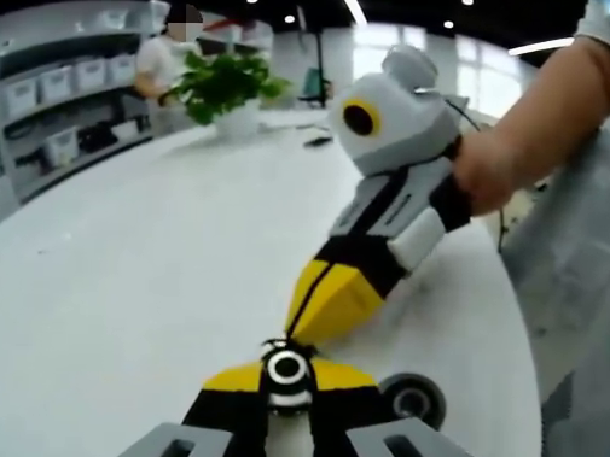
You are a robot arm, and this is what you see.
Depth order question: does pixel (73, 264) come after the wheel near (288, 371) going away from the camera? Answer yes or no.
yes
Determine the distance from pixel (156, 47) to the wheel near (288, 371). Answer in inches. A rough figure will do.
65 inches
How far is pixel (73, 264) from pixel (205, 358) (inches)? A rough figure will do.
9 inches
